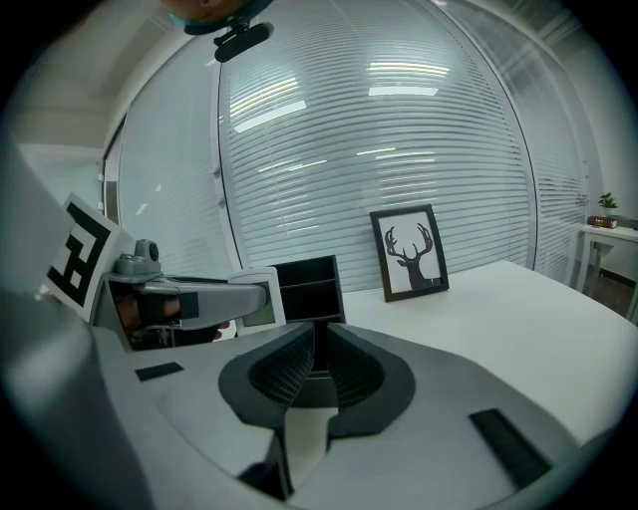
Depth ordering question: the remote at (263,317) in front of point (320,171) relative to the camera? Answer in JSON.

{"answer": true}

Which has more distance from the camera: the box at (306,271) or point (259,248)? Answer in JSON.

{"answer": "point (259,248)"}

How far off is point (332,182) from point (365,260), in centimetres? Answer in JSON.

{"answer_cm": 22.1}

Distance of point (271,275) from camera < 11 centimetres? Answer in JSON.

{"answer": false}

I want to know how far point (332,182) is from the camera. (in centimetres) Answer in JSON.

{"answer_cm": 36.5}

